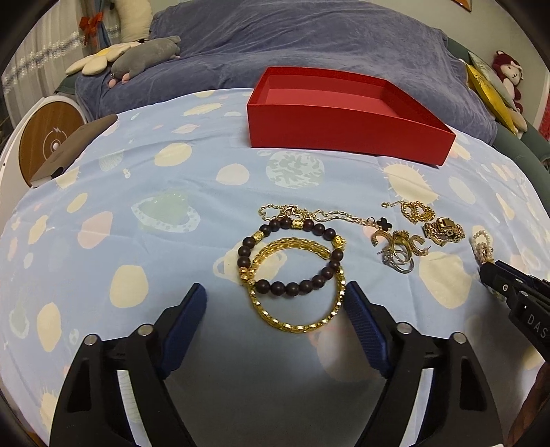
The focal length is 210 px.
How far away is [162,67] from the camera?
2.227ft

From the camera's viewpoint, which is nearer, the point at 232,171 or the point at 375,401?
the point at 375,401

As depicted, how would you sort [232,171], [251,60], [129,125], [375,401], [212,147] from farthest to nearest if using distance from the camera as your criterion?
[251,60]
[129,125]
[212,147]
[232,171]
[375,401]

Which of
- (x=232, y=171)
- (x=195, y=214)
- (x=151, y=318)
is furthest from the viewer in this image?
(x=232, y=171)

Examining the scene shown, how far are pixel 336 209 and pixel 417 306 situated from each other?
93 millimetres

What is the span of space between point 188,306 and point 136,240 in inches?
3.47

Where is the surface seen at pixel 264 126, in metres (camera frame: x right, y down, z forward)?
(-0.012, -0.102, 0.190)

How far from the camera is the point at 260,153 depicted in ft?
0.654

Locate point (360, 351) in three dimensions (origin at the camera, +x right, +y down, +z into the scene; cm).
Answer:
(4.6, 6.6, 9.7)

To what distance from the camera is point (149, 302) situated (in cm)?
11.1

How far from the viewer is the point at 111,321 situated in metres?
0.100

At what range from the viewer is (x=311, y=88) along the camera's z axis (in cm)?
34.3

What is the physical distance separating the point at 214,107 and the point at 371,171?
0.261 meters

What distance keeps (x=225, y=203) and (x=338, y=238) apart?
0.289 feet

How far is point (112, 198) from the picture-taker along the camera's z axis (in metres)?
0.169

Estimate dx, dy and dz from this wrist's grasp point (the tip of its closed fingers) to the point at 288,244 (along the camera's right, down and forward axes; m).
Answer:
(0.008, -0.026, 0.009)

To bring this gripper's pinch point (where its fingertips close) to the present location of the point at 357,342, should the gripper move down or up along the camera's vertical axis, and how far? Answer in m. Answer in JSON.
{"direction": "down", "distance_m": 0.027}

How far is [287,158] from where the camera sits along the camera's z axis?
189 mm

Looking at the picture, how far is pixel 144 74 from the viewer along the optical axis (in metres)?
0.653

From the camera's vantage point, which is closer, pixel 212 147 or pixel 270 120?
pixel 270 120

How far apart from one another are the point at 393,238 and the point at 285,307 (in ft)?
0.308

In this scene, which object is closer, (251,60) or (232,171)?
(232,171)

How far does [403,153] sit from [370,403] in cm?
23.6

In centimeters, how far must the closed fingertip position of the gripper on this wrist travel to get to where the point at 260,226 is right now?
4.4

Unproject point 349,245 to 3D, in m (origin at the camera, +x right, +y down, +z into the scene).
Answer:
(0.050, 0.009, 0.139)

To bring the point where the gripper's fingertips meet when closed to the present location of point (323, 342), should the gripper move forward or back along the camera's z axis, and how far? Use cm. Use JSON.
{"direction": "back", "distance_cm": 2.9}

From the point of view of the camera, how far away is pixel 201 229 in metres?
0.146
